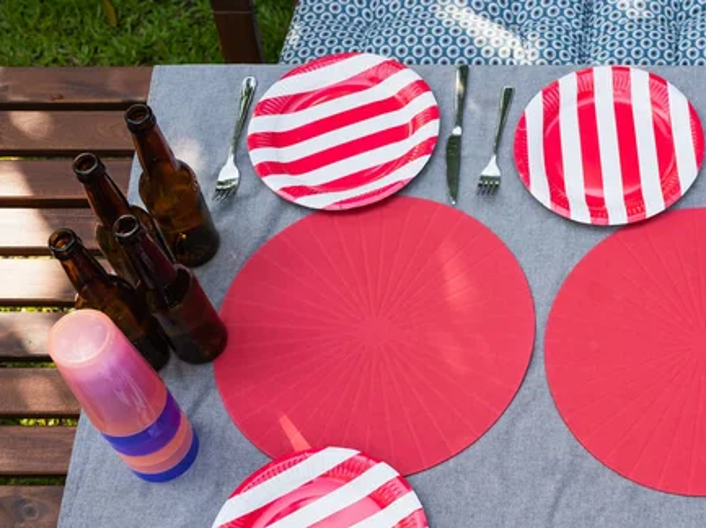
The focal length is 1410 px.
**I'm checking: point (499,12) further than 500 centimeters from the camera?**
nope

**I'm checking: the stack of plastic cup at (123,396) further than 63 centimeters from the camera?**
yep

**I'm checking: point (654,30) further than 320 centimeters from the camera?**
nope

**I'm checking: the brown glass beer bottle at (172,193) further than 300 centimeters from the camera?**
nope

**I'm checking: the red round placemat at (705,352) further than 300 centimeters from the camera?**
nope

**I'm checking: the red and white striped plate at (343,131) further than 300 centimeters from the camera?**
nope

